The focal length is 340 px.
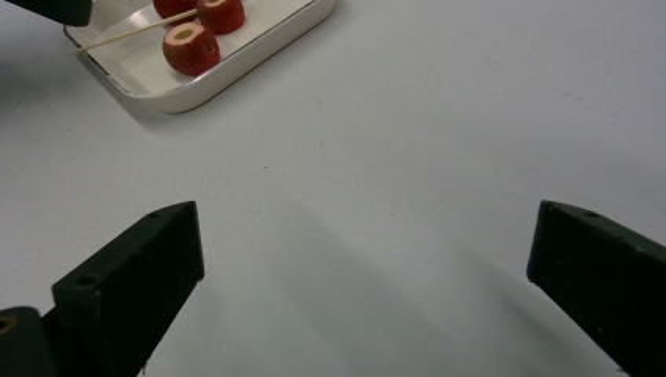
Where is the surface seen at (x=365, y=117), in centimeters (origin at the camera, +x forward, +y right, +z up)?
(16.4, 1.6, 3.4)

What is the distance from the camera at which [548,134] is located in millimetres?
142

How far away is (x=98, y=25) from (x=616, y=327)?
0.324 meters

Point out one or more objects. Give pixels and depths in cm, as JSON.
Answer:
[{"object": "tray", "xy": [259, 47], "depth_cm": 18.6}]

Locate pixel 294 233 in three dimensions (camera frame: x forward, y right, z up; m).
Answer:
(0.134, -0.015, -0.018)

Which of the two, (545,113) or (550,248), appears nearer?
(550,248)

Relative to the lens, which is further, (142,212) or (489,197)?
(142,212)

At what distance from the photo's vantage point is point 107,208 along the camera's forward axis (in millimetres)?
156

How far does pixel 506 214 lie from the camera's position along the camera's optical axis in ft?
0.408

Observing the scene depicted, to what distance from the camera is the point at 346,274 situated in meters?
0.121

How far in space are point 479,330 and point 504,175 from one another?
0.202 feet

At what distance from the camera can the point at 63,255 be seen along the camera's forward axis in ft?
0.475

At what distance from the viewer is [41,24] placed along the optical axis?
277mm

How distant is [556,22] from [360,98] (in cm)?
11.5

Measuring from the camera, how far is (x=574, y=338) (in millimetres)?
99

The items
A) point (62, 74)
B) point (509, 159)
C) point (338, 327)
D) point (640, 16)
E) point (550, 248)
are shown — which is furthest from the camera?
point (62, 74)

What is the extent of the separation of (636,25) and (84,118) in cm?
30.1

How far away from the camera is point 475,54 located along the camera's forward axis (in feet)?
0.580
